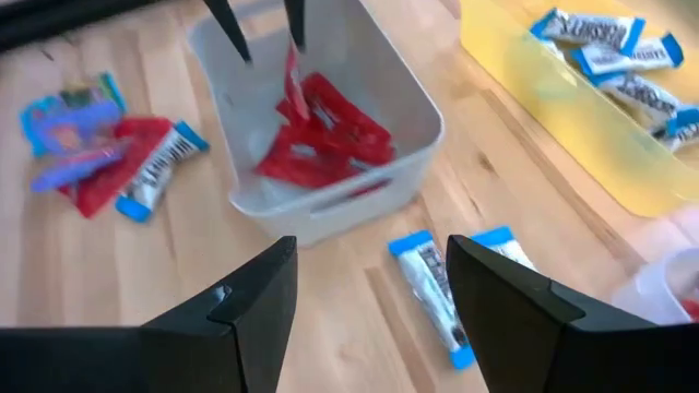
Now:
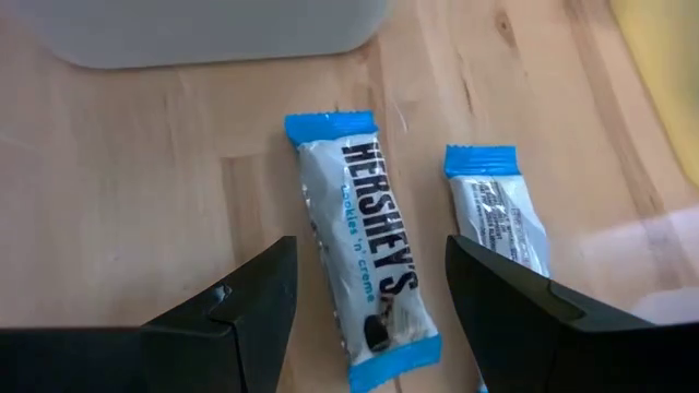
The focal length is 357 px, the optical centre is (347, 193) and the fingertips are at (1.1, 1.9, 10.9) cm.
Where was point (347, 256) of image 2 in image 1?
[434, 301]
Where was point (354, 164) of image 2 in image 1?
[425, 257]
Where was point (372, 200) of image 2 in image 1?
[439, 272]
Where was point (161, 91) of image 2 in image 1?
[332, 248]
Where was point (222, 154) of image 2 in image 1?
[363, 267]
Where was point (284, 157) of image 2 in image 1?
[392, 265]
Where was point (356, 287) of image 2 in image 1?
[443, 315]
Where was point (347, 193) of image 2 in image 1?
[426, 273]
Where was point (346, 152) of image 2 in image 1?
[420, 252]
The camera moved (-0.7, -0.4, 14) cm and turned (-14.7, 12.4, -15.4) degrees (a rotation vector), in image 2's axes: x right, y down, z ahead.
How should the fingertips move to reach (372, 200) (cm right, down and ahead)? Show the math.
Match in image 1: (439, 272)
Lens distortion: small
Corrected for the turn = (439, 272) rotated by (14.7, -12.4, 15.4) degrees = (348, 189)
Shift in x = 348 - 372 = -24 px
Pixels from centre = 348 - 347 = 1 px
Depth = (focal length × move right - pixels from centre × move ahead) / shift = (357 × (-0.7) - 1 × 14) / (-24) = (-249.9 - 14) / (-24) = -263.9 / (-24) = 11.0 cm
Right of the camera = (x - centre x) × depth / focal length = (372 - 347) × 11.0 / 357 = 0.8 cm
Down from the camera = (y - centre y) × depth / focal length = (200 - 193) × 11.0 / 357 = 0.2 cm
Offset = (right, down, depth) - fingertips = (0.8, 0.2, 11.0) - (1.1, 1.9, 10.9) = (-0.3, -1.7, 0.1) cm
Between the fingers? maybe
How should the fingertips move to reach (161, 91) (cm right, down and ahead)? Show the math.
Match in image 1: (332, 248)
Lens distortion: small
Corrected for the turn = (332, 248) rotated by (14.7, -12.4, 15.4) degrees = (251, 140)
Shift in x = 251 - 161 = 90 px
Pixels from centre = 251 - 347 = -96 px
Depth = (focal length × move right - pixels from centre × move ahead) / shift = (357 × (-0.7) - (-96) × 14) / 90 = (-249.9 - (-1344)) / 90 = 1094.1 / 90 = 12.2 cm
Right of the camera = (x - centre x) × depth / focal length = (161 - 347) × 12.2 / 357 = -6.4 cm
Down from the camera = (y - centre y) × depth / focal length = (91 - 193) × 12.2 / 357 = -3.5 cm
Offset = (right, down, depth) - fingertips = (-6.4, -3.5, 12.2) - (1.1, 1.9, 10.9) = (-7.5, -5.4, 1.3) cm
Between the fingers? no
